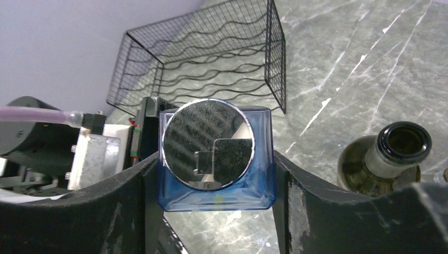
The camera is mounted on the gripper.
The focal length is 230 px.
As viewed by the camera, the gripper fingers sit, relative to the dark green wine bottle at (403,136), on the left.
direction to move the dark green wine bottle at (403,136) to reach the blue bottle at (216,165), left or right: left
